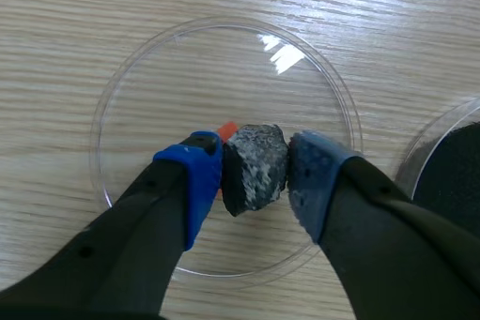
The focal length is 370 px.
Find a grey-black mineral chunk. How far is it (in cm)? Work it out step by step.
Position in the image: (255, 154)
Edge pixels: (255, 125), (255, 209)
Size in pixels = 209 - 125 = 84 px
Actual size: about 3.2 cm
Distance = focal length * actual size / size in pixels = 370 * 3.2 / 84 = 14.1 cm
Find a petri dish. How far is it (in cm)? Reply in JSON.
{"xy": [215, 70], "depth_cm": 13.8}
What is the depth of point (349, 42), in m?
0.141
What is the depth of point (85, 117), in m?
0.135
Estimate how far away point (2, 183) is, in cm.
13.4
